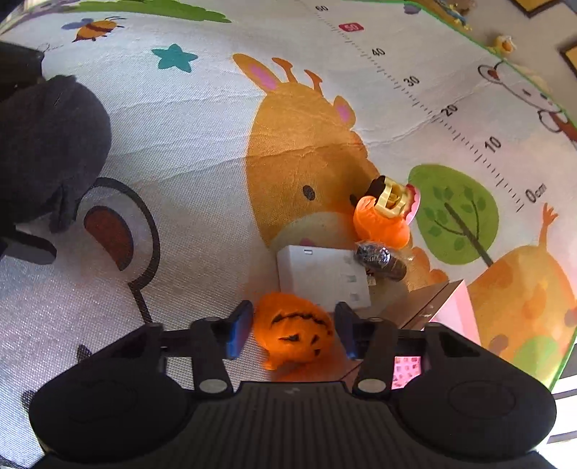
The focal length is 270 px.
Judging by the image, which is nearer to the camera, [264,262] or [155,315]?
[155,315]

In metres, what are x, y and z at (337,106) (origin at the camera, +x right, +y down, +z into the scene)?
(0.057, -0.175, 0.309)

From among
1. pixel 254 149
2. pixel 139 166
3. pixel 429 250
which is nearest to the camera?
pixel 139 166

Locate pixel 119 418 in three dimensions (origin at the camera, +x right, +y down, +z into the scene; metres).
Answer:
(-0.037, 0.037, 0.039)

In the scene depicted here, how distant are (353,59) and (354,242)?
393 millimetres

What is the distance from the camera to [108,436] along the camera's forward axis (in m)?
0.033

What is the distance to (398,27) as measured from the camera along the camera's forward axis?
0.443 meters

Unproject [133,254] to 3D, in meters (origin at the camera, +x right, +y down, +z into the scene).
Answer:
(-0.093, 0.007, 0.137)

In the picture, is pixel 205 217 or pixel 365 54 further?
pixel 365 54

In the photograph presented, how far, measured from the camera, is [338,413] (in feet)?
0.158

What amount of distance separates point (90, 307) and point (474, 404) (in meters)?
0.167

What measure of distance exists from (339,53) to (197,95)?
37.1cm

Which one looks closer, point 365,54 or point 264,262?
point 264,262

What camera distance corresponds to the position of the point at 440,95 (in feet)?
1.254

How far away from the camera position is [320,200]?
0.791 ft

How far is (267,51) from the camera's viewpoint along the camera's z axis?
0.271 meters

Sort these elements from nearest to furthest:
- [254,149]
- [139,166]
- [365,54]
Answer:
[139,166]
[254,149]
[365,54]

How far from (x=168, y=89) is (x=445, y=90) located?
1.523 ft

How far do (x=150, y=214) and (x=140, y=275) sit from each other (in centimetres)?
3.9

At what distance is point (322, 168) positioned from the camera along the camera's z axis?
25.9 cm

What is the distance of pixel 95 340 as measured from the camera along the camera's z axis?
109mm

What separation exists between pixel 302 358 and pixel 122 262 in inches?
4.80

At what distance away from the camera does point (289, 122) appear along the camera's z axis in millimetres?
245
